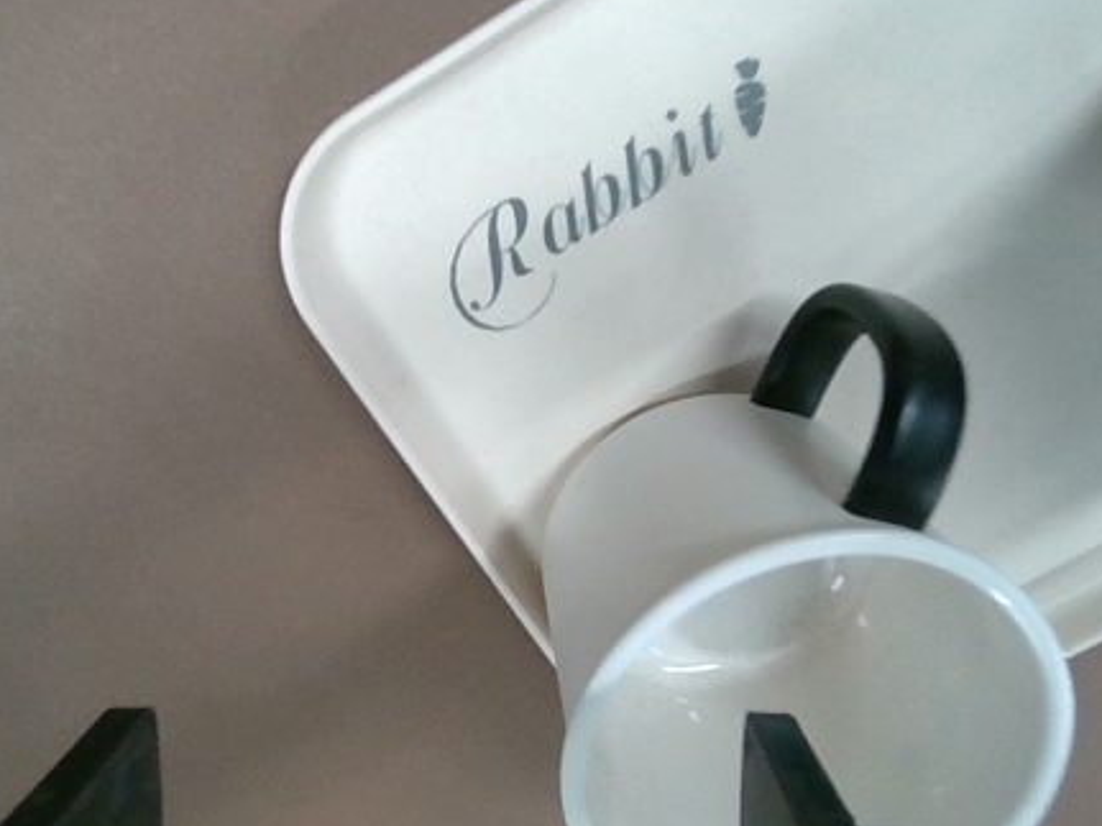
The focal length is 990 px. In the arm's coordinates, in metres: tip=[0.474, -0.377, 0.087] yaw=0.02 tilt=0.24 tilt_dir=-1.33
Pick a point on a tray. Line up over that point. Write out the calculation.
Tray: pixel (1016, 49)
Going straight down, the gripper lands at: (450, 536)
Offset right in the image: about 0.132 m
Offset up in the image: about 0.111 m
Image right, in the arm's axes = (cos(yaw), sin(yaw)) = (cos(0.02), sin(0.02)) = (1.000, 0.020)
Image up, in the arm's axes = (-sin(yaw), cos(yaw)) = (-0.020, 1.000)
Move = offset right * image right + offset up * image up = 0.132 * (1.000, 0.020) + 0.111 * (-0.020, 1.000) = (0.130, 0.114) m
New position = tip + move = (0.474, -0.377) + (0.130, 0.114) = (0.604, -0.263) m
Distance to move = sqrt(0.130^2 + 0.114^2) = 0.173 m
Lined up to begin with (within 0.02 m)? 0.173 >= 0.02, so no
